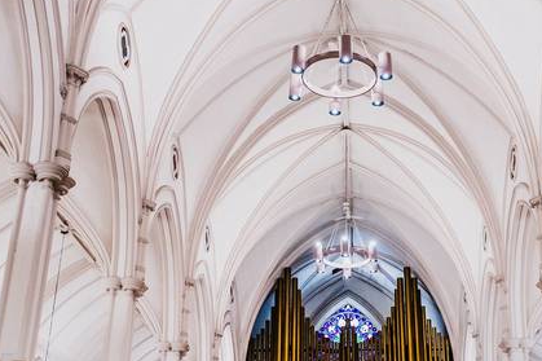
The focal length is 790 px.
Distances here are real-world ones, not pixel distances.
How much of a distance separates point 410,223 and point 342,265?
4.97m

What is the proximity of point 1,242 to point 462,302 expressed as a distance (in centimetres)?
1239

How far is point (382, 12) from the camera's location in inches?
565

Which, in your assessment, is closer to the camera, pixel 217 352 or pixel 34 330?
pixel 34 330

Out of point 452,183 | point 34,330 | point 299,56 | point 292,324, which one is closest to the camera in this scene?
point 34,330

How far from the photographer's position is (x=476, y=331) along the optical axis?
727 inches

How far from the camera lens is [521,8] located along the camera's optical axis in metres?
11.6

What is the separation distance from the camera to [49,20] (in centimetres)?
935

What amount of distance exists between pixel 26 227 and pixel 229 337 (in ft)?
48.4

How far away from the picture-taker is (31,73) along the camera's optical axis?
937 cm

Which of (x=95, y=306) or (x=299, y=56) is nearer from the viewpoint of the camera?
(x=299, y=56)

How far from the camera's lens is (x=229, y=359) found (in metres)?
23.1

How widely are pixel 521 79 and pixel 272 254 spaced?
474 inches

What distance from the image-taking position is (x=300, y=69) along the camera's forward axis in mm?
11133

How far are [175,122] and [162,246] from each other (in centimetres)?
284

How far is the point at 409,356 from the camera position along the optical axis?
23648 mm

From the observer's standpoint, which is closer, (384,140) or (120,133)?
(120,133)

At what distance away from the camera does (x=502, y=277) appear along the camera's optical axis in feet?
48.8

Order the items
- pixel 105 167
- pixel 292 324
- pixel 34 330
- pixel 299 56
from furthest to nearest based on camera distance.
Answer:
pixel 292 324 → pixel 105 167 → pixel 299 56 → pixel 34 330

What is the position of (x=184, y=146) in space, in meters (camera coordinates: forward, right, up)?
(15.17, -1.59, 0.62)

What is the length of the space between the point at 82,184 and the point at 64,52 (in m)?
4.56

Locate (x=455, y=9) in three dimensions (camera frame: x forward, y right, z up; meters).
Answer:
(12.74, 3.00, 2.76)

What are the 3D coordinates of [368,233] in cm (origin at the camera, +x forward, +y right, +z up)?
(2380, 295, -161)
